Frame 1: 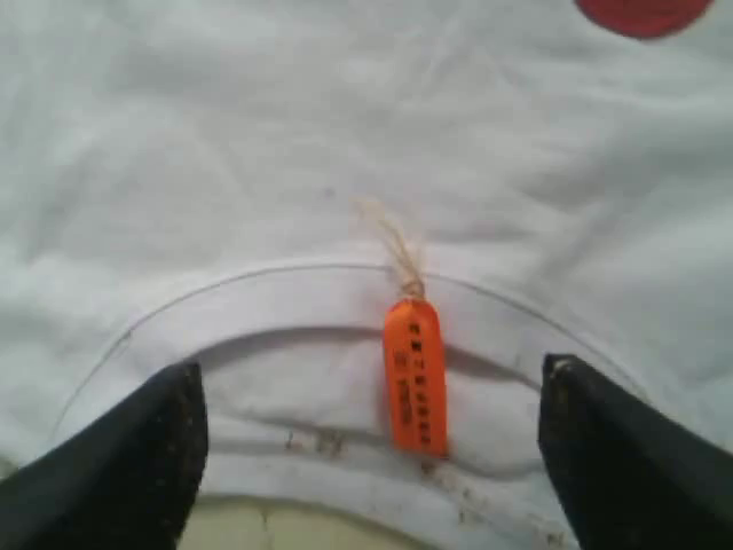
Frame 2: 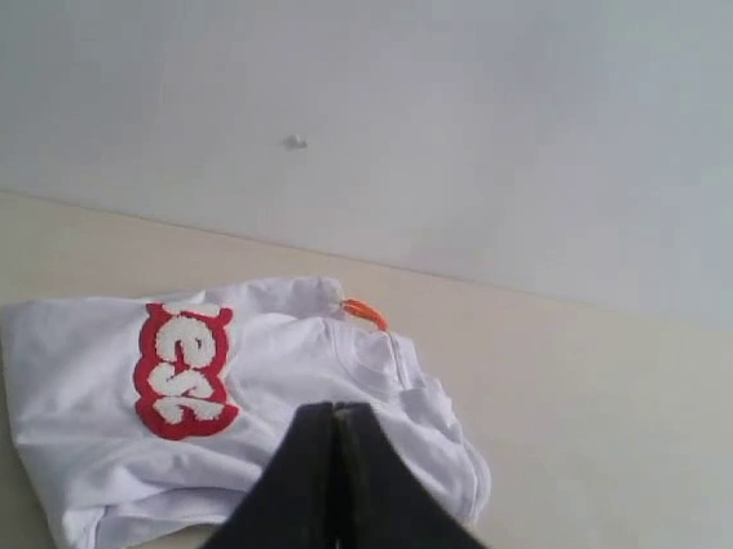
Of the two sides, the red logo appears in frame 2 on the left.
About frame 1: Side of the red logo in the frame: right.
